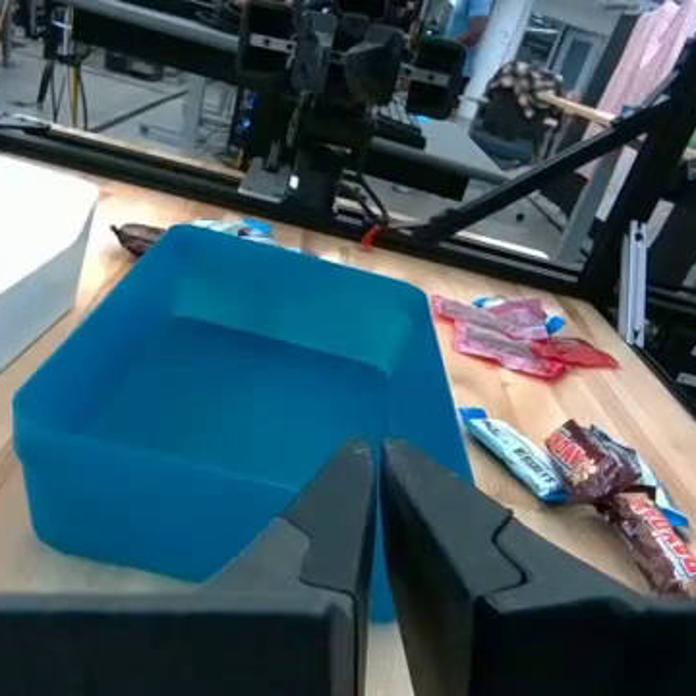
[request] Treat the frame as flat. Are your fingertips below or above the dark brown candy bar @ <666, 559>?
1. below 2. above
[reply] 2
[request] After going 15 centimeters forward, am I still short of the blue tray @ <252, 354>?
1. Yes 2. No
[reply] 1
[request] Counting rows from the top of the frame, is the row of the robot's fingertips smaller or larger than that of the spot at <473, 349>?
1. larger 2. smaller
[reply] 1
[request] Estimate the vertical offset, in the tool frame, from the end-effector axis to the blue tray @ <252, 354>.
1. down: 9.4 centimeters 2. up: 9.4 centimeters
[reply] 1
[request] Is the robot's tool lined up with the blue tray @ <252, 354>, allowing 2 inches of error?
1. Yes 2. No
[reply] 2
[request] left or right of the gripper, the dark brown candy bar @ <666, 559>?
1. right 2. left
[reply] 1
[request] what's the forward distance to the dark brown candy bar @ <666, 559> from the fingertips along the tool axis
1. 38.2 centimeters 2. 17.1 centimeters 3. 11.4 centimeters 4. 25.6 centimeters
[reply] 2
